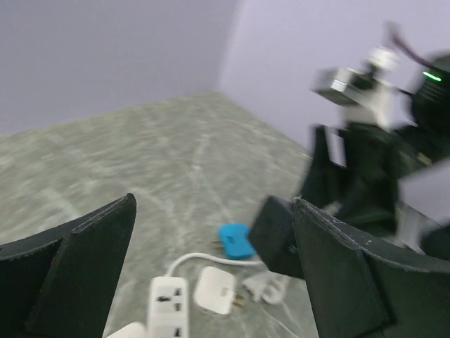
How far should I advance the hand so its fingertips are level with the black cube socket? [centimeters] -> 4.4 cm
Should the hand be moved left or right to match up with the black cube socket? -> right
